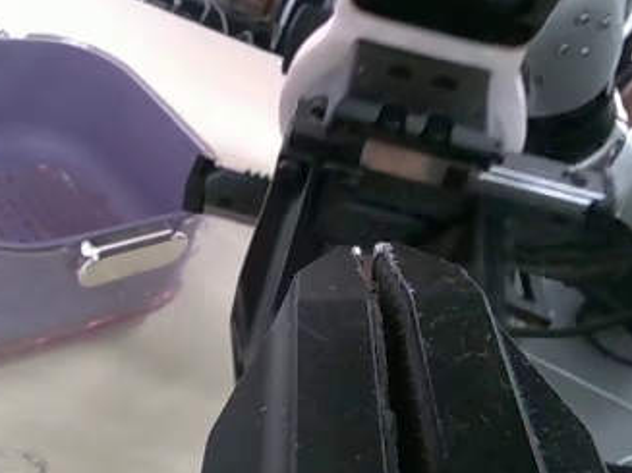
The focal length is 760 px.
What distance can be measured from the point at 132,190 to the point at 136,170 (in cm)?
1.1

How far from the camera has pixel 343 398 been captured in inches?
2.51

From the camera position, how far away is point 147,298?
1.167ft

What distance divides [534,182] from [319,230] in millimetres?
50

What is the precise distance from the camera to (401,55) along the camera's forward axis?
162 millimetres

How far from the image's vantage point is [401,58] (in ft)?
0.532

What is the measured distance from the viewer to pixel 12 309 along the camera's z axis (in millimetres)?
295

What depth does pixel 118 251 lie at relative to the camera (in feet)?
0.968

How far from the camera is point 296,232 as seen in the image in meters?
0.177

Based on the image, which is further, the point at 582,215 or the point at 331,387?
the point at 582,215

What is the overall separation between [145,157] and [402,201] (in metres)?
0.248

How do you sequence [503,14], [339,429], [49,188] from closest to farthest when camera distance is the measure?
[339,429], [503,14], [49,188]

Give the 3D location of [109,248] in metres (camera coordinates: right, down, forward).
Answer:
(-0.080, 0.004, 0.292)

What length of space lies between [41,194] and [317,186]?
0.855 feet

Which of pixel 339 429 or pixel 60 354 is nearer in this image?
pixel 339 429

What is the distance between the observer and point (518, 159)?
17.9 centimetres

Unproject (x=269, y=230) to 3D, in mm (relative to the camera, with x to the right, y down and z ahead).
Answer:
(-11, -2, 181)

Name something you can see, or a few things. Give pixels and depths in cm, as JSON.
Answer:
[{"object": "colander", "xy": [10, 197], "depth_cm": 38.0}]
